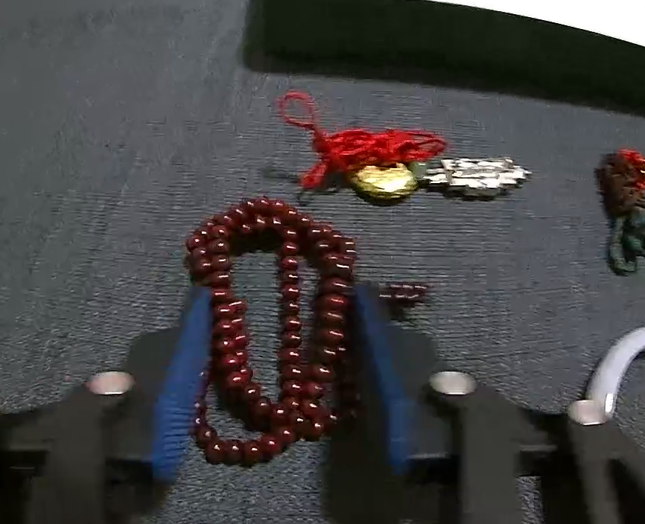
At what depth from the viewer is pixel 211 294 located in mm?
117

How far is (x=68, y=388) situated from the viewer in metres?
0.113

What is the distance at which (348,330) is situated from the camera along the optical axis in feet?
0.403

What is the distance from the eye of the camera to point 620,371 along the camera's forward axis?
0.121 metres

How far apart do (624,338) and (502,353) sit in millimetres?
46

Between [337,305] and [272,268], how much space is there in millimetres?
24

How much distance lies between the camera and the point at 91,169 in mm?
147

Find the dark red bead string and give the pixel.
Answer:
[277, 329]

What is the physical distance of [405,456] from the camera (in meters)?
0.068

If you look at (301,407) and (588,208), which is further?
(588,208)

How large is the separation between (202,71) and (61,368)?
0.130m

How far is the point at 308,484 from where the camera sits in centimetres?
11.1

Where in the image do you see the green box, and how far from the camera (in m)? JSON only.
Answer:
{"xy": [471, 61], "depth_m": 0.183}

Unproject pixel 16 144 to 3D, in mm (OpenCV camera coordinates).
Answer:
(-121, -42, 148)

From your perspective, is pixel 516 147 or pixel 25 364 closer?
pixel 25 364

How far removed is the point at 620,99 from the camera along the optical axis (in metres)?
0.196

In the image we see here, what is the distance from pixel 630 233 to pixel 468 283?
3.05 inches

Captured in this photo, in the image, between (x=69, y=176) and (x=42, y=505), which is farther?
(x=69, y=176)

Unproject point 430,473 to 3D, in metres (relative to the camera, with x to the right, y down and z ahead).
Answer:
(0.018, 0.036, 0.070)
